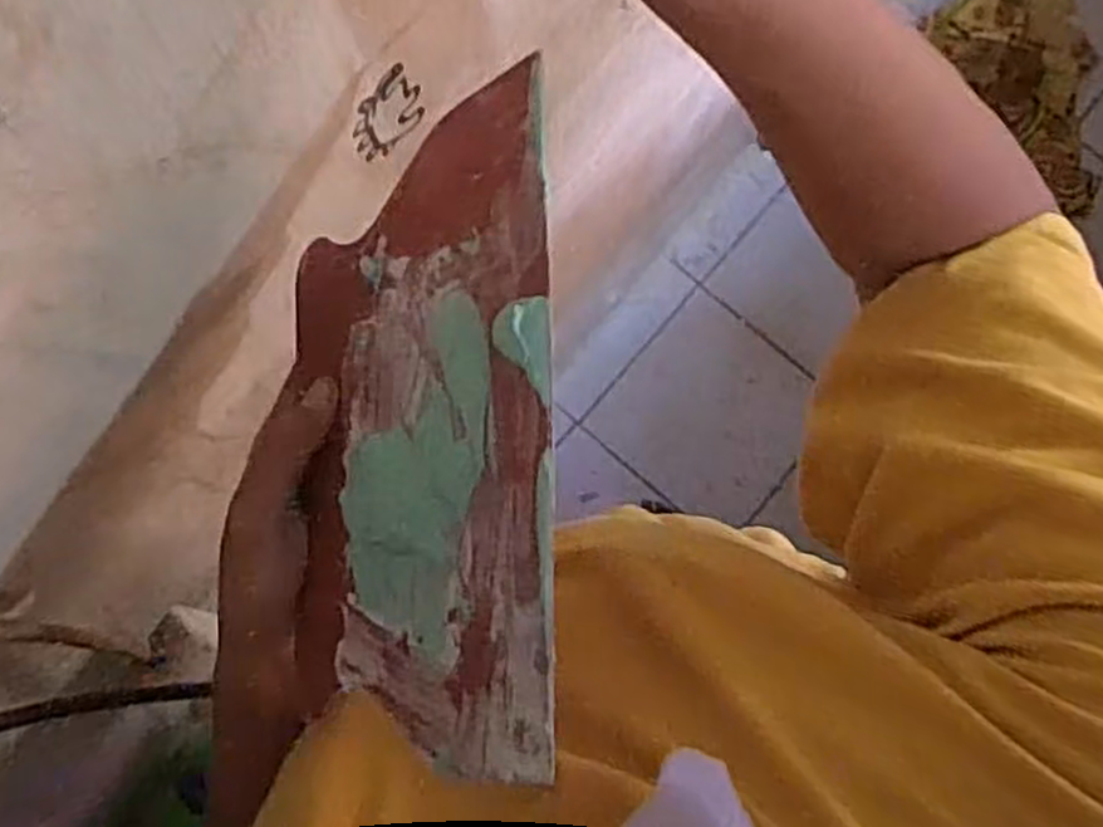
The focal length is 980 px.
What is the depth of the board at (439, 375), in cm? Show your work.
Endpoints: (530, 54), (539, 786)
Real size ≈ 23.9 cm
Size in the image = √((539 - 530)² + (786 - 54)²) = 732 px
Distance = focal length · real size / size in the image = 980 · 23.9 / 732 = 32.0 cm
